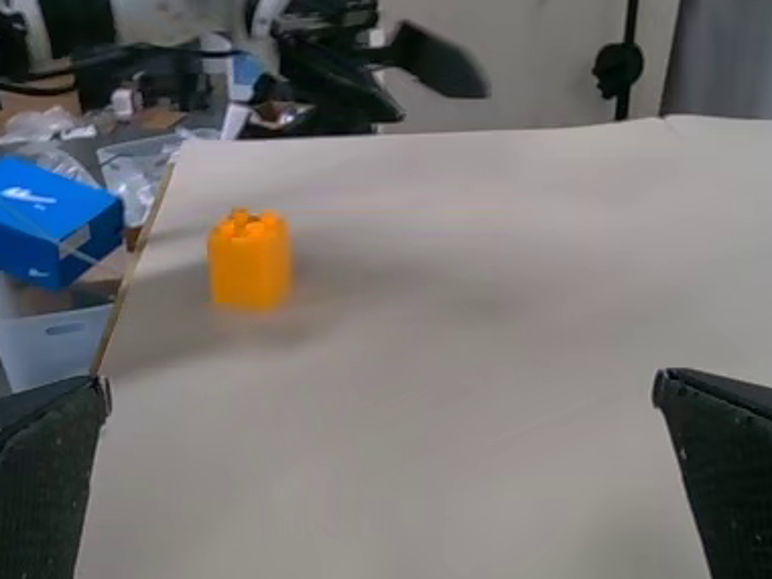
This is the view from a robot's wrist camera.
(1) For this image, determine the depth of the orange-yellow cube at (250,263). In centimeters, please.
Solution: 38.2
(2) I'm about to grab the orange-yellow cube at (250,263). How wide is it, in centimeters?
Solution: 4.0
